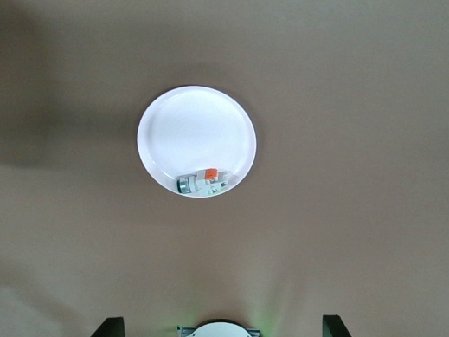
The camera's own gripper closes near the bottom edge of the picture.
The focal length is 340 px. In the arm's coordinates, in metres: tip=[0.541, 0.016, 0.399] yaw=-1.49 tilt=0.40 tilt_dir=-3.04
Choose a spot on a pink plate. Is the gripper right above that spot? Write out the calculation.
Pink plate: at (194, 137)
Going straight down, the gripper lands at: (233, 109)
Offset right in the image ≈ -0.063 m
Offset up in the image ≈ -0.044 m
Image right, in the arm's axes = (cos(yaw), sin(yaw)) = (cos(-1.49), sin(-1.49)) = (0.081, -0.997)
Image up, in the arm's axes = (-sin(yaw), cos(yaw)) = (0.997, 0.081)
Move = offset right · image right + offset up · image up = -0.063 · (0.081, -0.997) + (-0.044) · (0.997, 0.081) = (-0.049, 0.059) m
Target = tip + move = (0.541, 0.016) + (-0.049, 0.059) = (0.492, 0.075) m
Length of the move = √((-0.049)² + 0.059²) = 0.077 m
Lined up (within 0.02 m)? 0.077 ≥ 0.02, so no
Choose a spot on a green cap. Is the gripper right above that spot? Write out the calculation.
Green cap: at (202, 181)
Going straight down, the gripper lands at: (233, 109)
Offset right in the image ≈ -0.051 m
Offset up in the image ≈ -0.108 m
Image right, in the arm's axes = (cos(yaw), sin(yaw)) = (cos(-1.49), sin(-1.49)) = (0.081, -0.997)
Image up, in the arm's axes = (-sin(yaw), cos(yaw)) = (0.997, 0.081)
Move = offset right · image right + offset up · image up = -0.051 · (0.081, -0.997) + (-0.108) · (0.997, 0.081) = (-0.112, 0.042) m
Target = tip + move = (0.541, 0.016) + (-0.112, 0.042) = (0.429, 0.058) m
Length of the move = √((-0.112)² + 0.042²) = 0.120 m
Lined up (within 0.02 m)? 0.120 ≥ 0.02, so no
